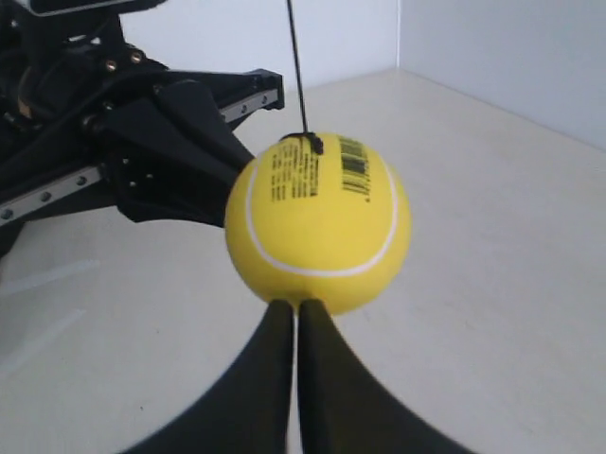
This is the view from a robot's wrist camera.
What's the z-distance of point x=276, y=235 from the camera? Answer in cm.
roughly 11.8 centimeters
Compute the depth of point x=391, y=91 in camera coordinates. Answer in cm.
roughly 85.1 centimeters
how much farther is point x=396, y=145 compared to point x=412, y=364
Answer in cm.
roughly 31.9 centimeters
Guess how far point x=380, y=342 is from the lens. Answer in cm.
roughly 35.0 centimeters
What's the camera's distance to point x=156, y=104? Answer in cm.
roughly 19.1 centimeters
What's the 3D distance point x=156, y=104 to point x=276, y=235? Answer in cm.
roughly 10.2 centimeters
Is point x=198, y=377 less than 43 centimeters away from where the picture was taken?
yes
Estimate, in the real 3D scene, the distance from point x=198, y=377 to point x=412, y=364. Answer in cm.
roughly 15.3 centimeters
